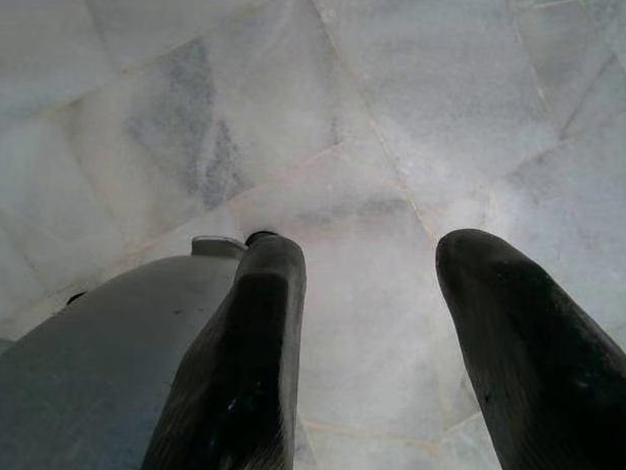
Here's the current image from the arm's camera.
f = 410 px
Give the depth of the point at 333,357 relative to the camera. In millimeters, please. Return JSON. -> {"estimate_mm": 635}
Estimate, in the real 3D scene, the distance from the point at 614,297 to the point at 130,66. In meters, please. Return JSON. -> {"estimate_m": 0.824}
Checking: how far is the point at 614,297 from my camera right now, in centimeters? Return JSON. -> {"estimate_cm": 63.6}
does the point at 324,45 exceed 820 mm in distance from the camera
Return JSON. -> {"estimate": false}
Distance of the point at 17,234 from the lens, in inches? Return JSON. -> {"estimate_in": 24.6}
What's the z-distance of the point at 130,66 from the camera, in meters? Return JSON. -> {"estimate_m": 0.613}
